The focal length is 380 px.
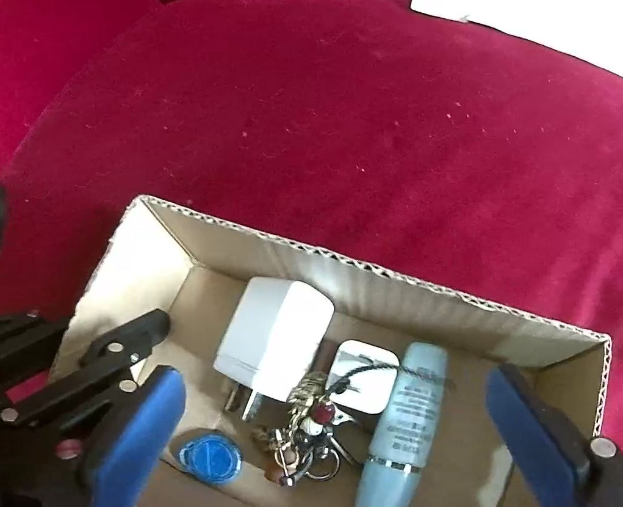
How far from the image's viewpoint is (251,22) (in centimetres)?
31.9

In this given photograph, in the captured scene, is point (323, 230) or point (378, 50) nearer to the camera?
point (323, 230)

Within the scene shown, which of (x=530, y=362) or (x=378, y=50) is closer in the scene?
(x=530, y=362)

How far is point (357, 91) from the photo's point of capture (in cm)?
25.2

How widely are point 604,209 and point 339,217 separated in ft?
0.567

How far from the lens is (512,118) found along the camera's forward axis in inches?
8.74

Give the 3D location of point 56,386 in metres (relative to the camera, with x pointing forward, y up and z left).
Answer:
(0.112, -0.049, 0.098)

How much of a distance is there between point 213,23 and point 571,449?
1.403ft

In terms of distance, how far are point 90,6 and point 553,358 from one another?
57.1cm

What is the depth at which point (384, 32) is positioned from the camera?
27.9 centimetres

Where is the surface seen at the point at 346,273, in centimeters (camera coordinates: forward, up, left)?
(13.8, -0.8, -1.3)

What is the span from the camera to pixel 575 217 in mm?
188

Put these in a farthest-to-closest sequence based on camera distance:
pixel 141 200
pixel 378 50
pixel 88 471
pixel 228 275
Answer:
pixel 378 50
pixel 228 275
pixel 141 200
pixel 88 471

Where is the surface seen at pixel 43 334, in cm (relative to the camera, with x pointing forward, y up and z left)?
(13.8, -3.6, 12.5)

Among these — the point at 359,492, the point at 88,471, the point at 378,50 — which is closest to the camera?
the point at 88,471

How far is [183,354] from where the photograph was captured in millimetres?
191

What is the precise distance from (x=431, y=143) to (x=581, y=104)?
0.139 metres

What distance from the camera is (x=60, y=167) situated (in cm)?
28.1

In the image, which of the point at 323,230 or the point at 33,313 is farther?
the point at 323,230

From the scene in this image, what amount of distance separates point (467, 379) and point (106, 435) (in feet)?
0.507

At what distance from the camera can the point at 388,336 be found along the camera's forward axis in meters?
0.177

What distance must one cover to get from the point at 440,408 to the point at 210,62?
321 millimetres

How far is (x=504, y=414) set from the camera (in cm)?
8.9
